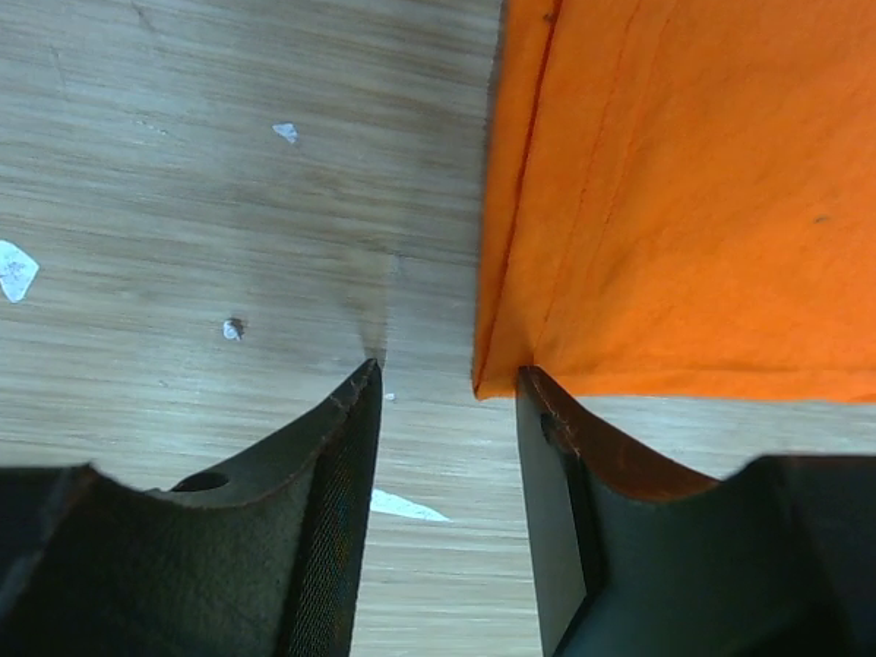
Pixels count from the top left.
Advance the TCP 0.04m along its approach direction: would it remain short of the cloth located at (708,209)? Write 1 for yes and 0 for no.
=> 0
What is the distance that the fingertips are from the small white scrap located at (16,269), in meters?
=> Around 0.102m.
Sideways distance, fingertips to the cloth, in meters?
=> 0.058m to the right.
